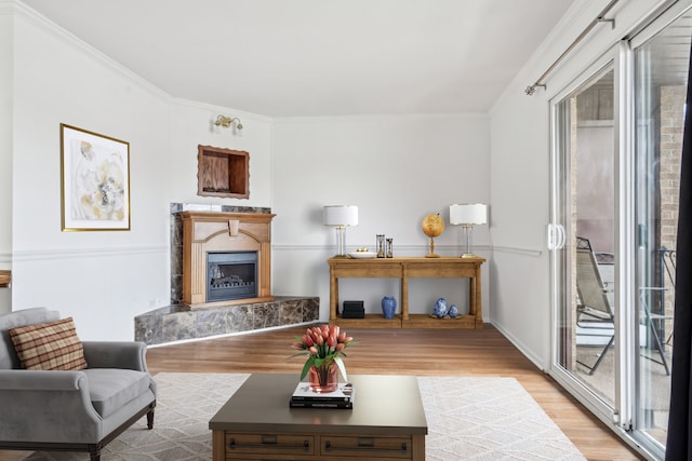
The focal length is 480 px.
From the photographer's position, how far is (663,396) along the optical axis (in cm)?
242

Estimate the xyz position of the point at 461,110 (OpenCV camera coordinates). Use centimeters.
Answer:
(148, -154, 612)

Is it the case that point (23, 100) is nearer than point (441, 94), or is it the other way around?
point (23, 100)

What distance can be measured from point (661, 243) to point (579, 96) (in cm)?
143

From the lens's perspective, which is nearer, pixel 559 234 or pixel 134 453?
pixel 134 453

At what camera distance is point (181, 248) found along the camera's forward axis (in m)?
5.57

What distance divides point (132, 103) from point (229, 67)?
3.66 ft

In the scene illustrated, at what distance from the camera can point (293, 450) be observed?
2055 mm

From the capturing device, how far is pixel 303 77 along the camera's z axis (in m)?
4.84

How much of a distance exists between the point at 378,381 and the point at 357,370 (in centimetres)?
142

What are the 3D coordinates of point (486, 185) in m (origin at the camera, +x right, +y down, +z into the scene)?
(1.84, -0.60, 6.25)

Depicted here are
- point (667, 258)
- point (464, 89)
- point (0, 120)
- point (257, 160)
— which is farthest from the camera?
point (257, 160)

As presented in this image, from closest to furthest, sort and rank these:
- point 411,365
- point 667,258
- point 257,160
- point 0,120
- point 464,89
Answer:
1. point 667,258
2. point 0,120
3. point 411,365
4. point 464,89
5. point 257,160

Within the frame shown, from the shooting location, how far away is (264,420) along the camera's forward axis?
2072 millimetres

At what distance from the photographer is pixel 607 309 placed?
298cm

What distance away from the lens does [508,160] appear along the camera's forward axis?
530 cm

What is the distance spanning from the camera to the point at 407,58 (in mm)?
4320

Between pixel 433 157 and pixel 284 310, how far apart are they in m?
2.79

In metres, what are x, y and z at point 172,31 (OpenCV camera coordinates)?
(-1.36, -1.56, 3.74)

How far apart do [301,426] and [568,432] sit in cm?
172

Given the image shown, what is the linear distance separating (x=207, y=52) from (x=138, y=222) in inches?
75.2

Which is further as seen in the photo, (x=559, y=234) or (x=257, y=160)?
(x=257, y=160)

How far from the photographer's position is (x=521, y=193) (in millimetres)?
4754
